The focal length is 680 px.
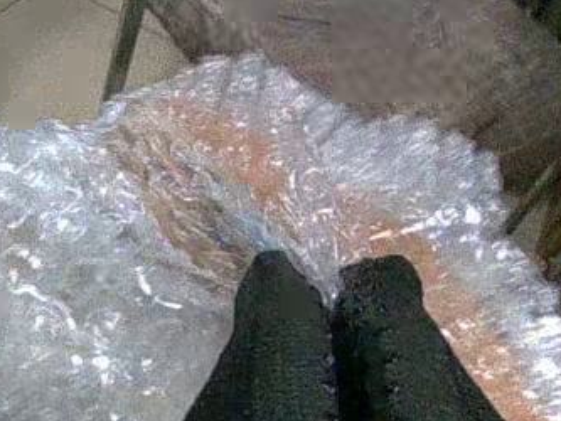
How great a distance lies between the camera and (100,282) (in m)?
0.115

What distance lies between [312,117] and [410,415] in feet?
0.261

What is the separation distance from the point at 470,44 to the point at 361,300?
67.2 cm

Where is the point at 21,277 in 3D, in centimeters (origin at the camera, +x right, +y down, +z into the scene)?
(-4.4, 1.1, 11.4)

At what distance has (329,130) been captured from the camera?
0.132 metres

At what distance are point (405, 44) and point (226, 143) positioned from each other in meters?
0.590

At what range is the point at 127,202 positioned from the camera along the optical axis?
0.389ft

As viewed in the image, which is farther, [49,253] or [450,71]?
[450,71]

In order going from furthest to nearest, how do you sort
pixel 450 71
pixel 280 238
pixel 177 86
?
pixel 450 71 > pixel 177 86 > pixel 280 238

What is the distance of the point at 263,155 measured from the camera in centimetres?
12.0

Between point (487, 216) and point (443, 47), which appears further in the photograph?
point (443, 47)

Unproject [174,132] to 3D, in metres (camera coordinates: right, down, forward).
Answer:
(-0.019, -0.014, 0.123)

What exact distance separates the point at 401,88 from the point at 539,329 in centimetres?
52.3

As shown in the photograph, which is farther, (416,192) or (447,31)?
(447,31)

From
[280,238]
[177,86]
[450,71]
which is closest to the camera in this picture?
[280,238]

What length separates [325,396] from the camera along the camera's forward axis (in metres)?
0.066

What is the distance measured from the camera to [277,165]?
0.118 m

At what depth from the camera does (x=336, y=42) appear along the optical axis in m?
0.650

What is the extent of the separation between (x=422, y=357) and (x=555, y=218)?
3.443ft

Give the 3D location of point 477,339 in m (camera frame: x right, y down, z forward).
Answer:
(0.035, 0.023, 0.119)

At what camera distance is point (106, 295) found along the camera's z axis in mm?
115

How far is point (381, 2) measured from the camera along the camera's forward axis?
72.0 centimetres

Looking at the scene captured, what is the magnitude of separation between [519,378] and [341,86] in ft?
1.667
